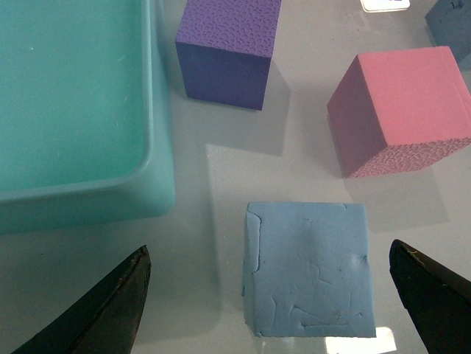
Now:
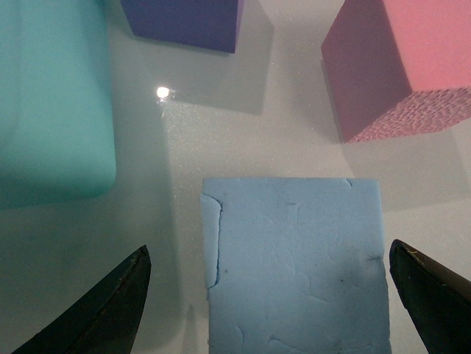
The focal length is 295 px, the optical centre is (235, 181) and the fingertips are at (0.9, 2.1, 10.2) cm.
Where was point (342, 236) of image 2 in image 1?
[340, 241]
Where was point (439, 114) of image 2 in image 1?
[414, 158]
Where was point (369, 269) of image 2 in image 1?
[358, 263]
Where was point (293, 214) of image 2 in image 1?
[307, 226]
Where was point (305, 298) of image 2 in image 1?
[315, 281]
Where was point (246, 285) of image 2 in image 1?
[277, 271]
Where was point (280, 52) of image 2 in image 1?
[296, 109]
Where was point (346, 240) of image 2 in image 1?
[343, 244]
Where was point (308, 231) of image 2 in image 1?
[318, 238]
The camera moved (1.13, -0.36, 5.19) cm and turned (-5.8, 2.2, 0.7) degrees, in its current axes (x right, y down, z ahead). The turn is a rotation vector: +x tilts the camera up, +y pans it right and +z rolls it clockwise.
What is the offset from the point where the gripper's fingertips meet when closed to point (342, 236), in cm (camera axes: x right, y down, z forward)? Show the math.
In image 1: (340, 241)
Lens distortion: small
Without the rotation = (340, 241) rotated by (5.8, -2.2, -0.7) degrees = (326, 209)
Disparity in y = 209 − 236 = -27 px
Pixels from centre = 209 − 181 = 28 px
Depth = (focal length × move down − pixels from centre × move ahead) / disparity = (295 × (-0.36) − 28 × 5.19) / (-27) = (-106.2 − 145.32) / (-27) = -251.52 / (-27) = 9.3 cm
Right of the camera = (x − centre x) × depth / focal length = (342 − 235) × 9.3 / 295 = 3.4 cm
Down from the camera = (y − centre y) × depth / focal length = (236 − 181) × 9.3 / 295 = 1.7 cm
Offset = (right, down, depth) − fingertips = (3.4, 1.7, 9.3) − (0.9, 2.1, 10.2) = (2.5, -0.4, -0.9) cm
Is that point where the fingertips would close? maybe
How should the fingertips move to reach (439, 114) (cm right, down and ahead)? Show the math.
In image 1: (414, 158)
Lens distortion: small
Without the rotation = (414, 158) rotated by (5.8, -2.2, -0.7) degrees = (401, 126)
Disparity in x = 401 − 439 = -38 px
Pixels from centre = 401 − 235 = 166 px
Depth = (focal length × move right − pixels from centre × move ahead) / disparity = (295 × 1.13 − 166 × 5.19) / (-38) = (333.35 − 861.54) / (-38) = -528.19 / (-38) = 13.9 cm
Right of the camera ≈ 9.8 cm
Down from the camera ≈ -3.2 cm
Offset = (right, down, depth) − fingertips = (9.8, -3.2, 13.9) − (0.9, 2.1, 10.2) = (8.9, -5.3, 3.7) cm
Is that point where the fingertips would close? no
